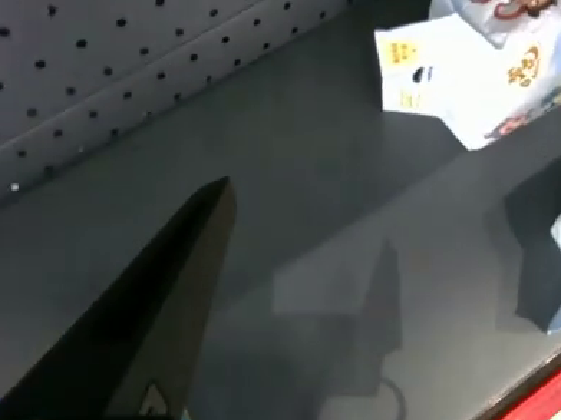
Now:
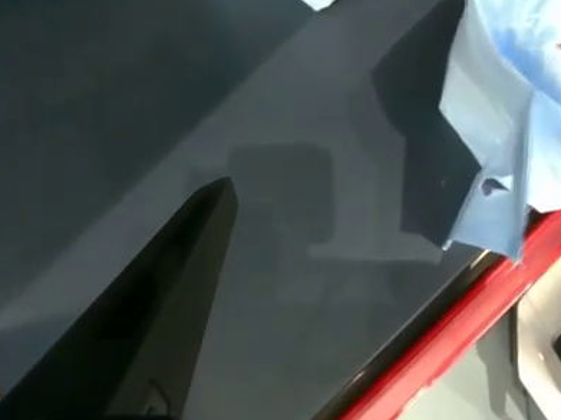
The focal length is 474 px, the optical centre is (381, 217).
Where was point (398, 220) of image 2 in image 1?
[513, 305]
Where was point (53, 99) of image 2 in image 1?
[264, 174]
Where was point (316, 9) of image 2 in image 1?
[468, 149]
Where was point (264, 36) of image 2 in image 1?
[429, 160]
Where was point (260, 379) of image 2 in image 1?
[396, 413]
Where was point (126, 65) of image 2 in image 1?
[324, 160]
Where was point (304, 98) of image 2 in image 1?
[453, 208]
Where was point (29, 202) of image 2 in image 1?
[230, 246]
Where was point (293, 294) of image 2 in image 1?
[429, 350]
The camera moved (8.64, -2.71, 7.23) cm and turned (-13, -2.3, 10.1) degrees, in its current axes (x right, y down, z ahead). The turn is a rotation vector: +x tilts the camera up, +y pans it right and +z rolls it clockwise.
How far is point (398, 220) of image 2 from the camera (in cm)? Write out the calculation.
Same point in image 1: (513, 305)
Lens distortion: small
Corrected for the turn = (513, 305) rotated by (13, 2.3, -10.1) degrees = (536, 171)
Disparity in x = 536 - 398 = 138 px
Pixels from centre = 536 - 381 = 155 px
Depth = (focal length * move right - pixels from centre * move ahead) / disparity = (474 * 8.64 - 155 * 7.23) / 138 = (4095.36 - 1120.65) / 138 = 2974.71 / 138 = 21.6 cm
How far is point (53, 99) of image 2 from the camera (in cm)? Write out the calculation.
Same point in image 1: (264, 174)
Lens distortion: small
Corrected for the turn = (264, 174) rotated by (13, 2.3, -10.1) degrees = (264, 84)
Disparity in x = 264 - 53 = 211 px
Pixels from centre = 264 - 381 = -117 px
Depth = (focal length * move right - pixels from centre * move ahead) / disparity = (474 * 8.64 - (-117) * 7.23) / 211 = (4095.36 - (-845.91)) / 211 = 4941.27 / 211 = 23.4 cm
